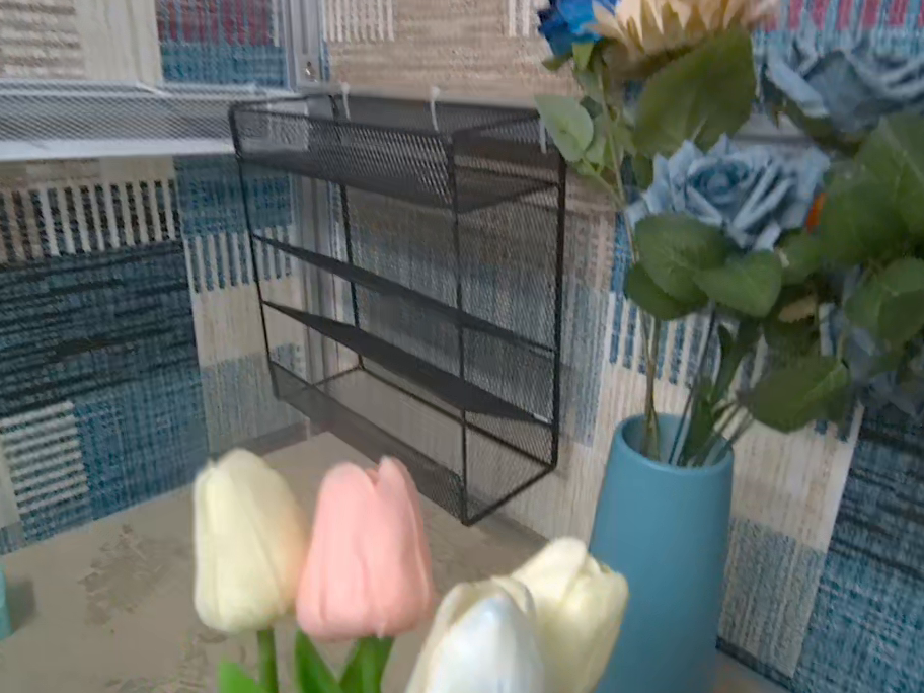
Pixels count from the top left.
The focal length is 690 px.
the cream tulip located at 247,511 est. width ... 1.1 inches
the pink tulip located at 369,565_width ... 1.1 inches
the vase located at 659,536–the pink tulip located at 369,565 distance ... 10.7 inches
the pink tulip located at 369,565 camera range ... 6.6 inches
